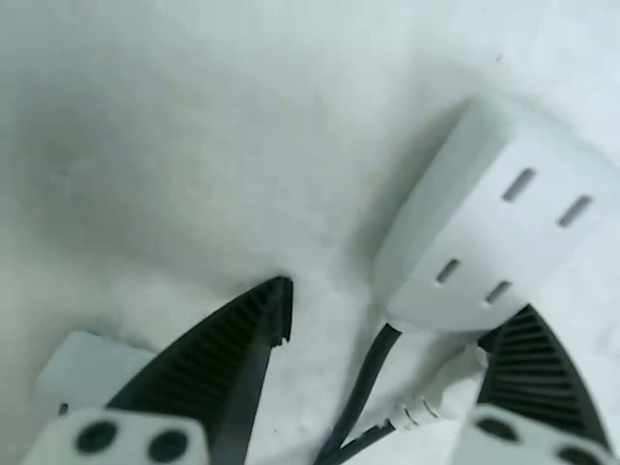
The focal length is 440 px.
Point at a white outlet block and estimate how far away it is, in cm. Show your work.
Location: (513, 191)
Edges: (429, 327), (562, 127)
Apparent size = √((562 − 429)² + (327 − 127)²) = 240 px
True size ≈ 5.6 cm
Depth = focal length × true size / apparent size = 440 × 5.6 / 240 = 10.3 cm
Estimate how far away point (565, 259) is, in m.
0.102
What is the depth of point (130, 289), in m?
0.138
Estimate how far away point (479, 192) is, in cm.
9.4
